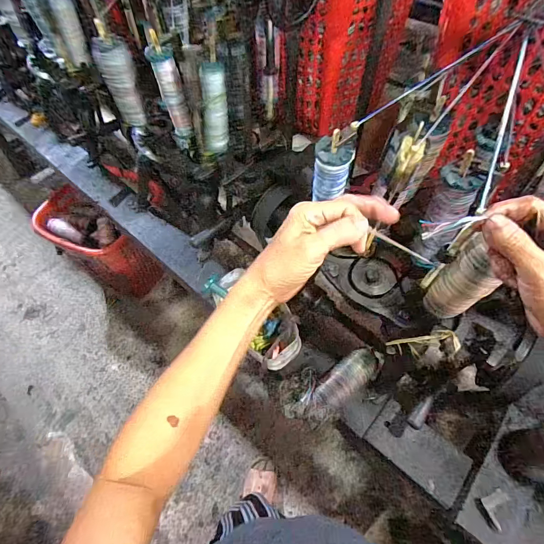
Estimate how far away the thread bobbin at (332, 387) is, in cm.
59.3
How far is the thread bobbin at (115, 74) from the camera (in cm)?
62.3
